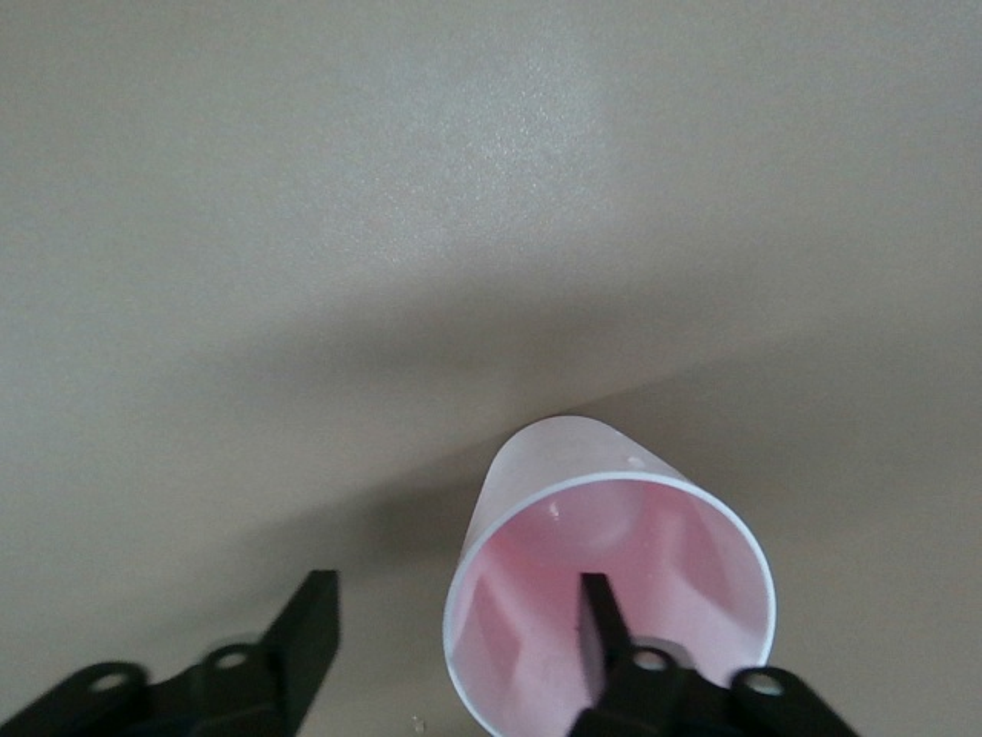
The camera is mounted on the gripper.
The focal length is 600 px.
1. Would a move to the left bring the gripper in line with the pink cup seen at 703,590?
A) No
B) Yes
A
